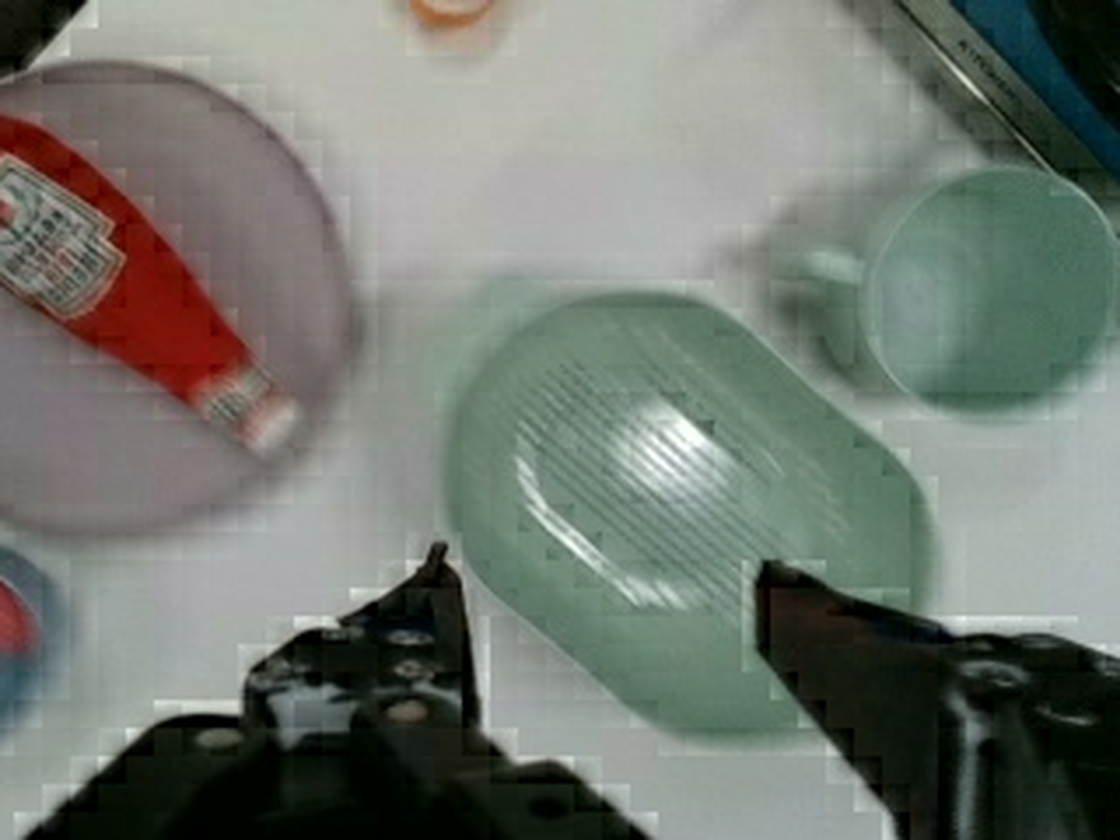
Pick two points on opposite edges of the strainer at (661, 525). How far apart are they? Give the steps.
Real size ≈ 18.6 cm
Endpoints: (559, 645), (794, 372)
Apparent size = √((794 − 559)² + (645 − 372)²) = 360 px
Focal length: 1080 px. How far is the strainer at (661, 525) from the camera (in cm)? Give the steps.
Depth = focal length × real size ÷ apparent size = 1080 × 18.6 ÷ 360 = 55.8 cm
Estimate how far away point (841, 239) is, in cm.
58.9
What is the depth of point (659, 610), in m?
0.560
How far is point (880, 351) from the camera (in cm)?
54.4
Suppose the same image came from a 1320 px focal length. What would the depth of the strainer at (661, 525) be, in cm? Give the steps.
Depth = focal length × real size ÷ apparent size = 1320 × 18.6 ÷ 360 = 68.2 cm
